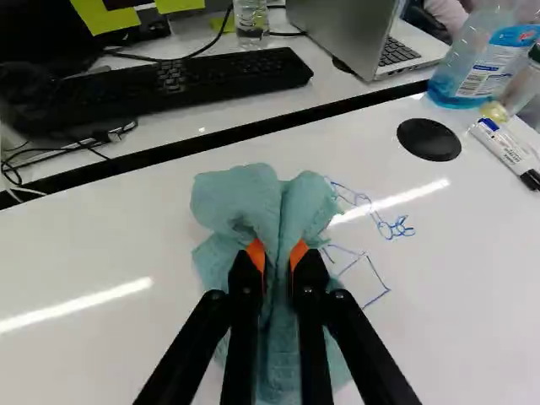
please estimate depth for the spray bottle seen at (472, 75)
(in cm) Return JSON.
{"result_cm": 28.0}
Quick one: depth of the tabletop seen at (92, 245)? (in cm) Return JSON.
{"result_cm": 21.8}
nearer the camera? the bunched green towel seen at (236, 197) or the surface at (154, 150)
Return JSON.
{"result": "bunched green towel seen at (236, 197)"}
distance from camera to the surface at (338, 140)? (in cm) Return JSON.
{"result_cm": 29.7}
i need the depth for the surface at (102, 164)
(in cm) Return JSON.
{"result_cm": 27.2}
From where this photo was taken, how far away is the keyboard seen at (191, 80)? (in cm) Return JSON.
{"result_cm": 31.2}
Now find how far the bunched green towel seen at (236, 197) is from the surface at (207, 104). (in cm) Return JSON.
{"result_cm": 25.2}
The surface at (359, 274) and the surface at (213, 66): which is further from the camera? Return JSON.
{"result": "surface at (213, 66)"}
